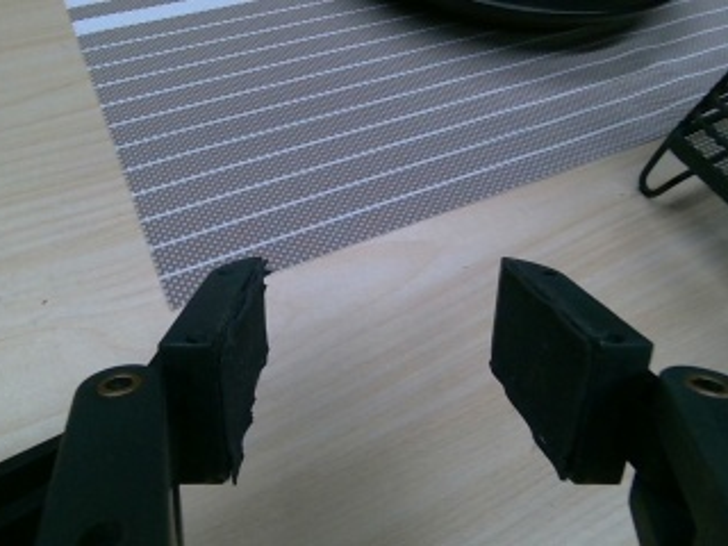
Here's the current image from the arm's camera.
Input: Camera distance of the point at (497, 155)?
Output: The depth is 0.207 meters.
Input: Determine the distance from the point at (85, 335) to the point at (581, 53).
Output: I'd say 0.252 meters.
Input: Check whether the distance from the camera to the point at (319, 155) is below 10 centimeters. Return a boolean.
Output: False
